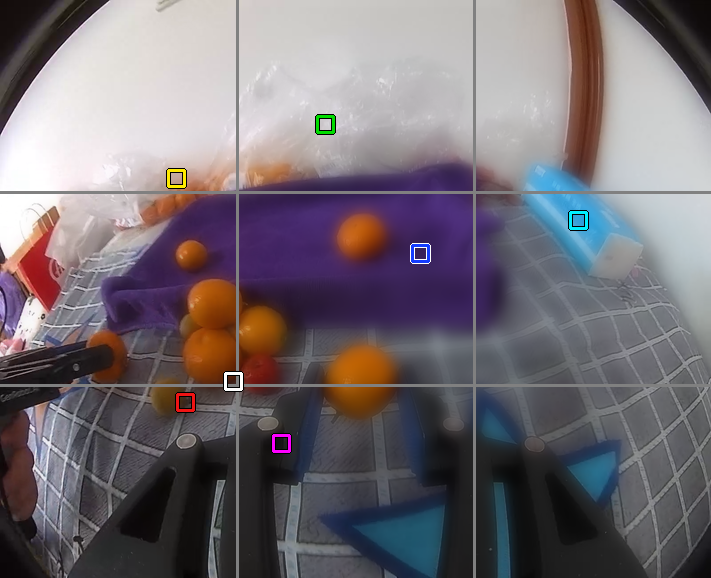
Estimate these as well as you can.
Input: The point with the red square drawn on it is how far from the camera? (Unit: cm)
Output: about 14.4 cm
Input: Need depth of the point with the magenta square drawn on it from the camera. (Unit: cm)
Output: about 6.9 cm
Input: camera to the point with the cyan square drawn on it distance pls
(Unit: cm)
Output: about 20.3 cm
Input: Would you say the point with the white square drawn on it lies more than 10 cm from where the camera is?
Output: yes
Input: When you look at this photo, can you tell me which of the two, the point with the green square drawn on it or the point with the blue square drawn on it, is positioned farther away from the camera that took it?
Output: the point with the green square drawn on it
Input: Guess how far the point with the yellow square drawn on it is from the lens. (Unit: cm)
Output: about 37.9 cm
